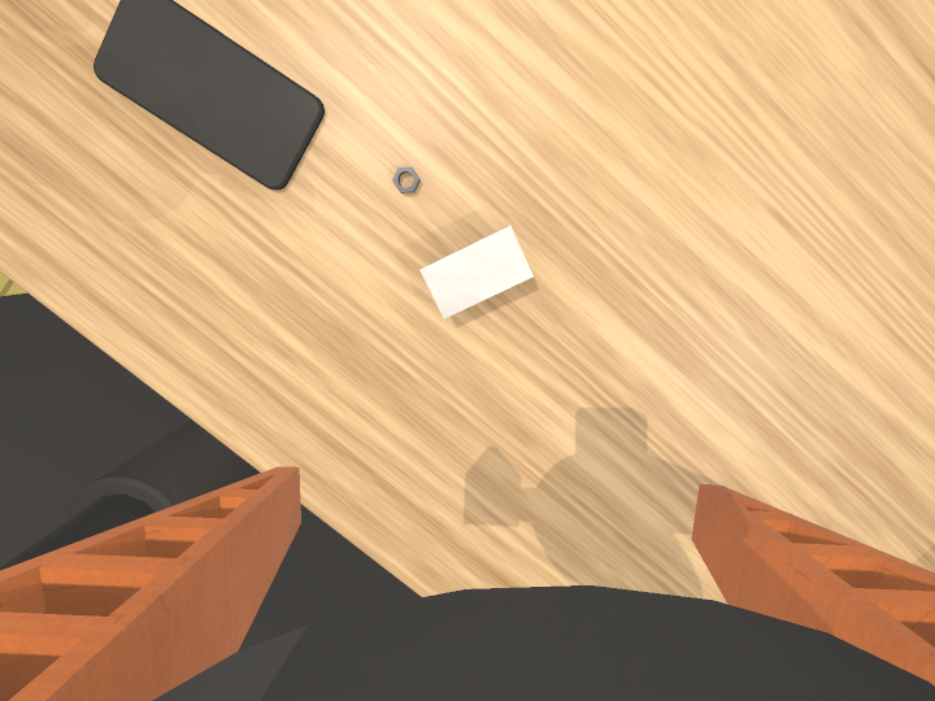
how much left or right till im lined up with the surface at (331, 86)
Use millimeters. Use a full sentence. The off-center distance of the surface at (331, 86) from the gripper centerline is 102mm left.
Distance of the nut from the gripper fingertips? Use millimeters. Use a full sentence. The gap between the jaw tips and the nut is about 281mm.
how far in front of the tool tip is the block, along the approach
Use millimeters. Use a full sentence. The fingertips would draw level with the block after a forward move of 228mm.
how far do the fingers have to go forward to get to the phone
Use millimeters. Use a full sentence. The approach depth from the fingertips to the phone is about 257mm.
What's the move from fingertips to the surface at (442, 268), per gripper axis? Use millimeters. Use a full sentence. Relative to the jaws and in their own frame, the surface at (442, 268) is 27mm left, 40mm up and 229mm forward.
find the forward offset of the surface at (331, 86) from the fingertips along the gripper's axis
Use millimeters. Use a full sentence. Only counting the approach direction, the surface at (331, 86) is forward of the fingertip plane by 265mm.
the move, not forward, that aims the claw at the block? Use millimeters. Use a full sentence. To line the gripper up with the block, it should move 4mm left and 37mm up.
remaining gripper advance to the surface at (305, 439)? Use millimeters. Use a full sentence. Along where the gripper points, the separation between its tips and the surface at (305, 439) is 266mm.
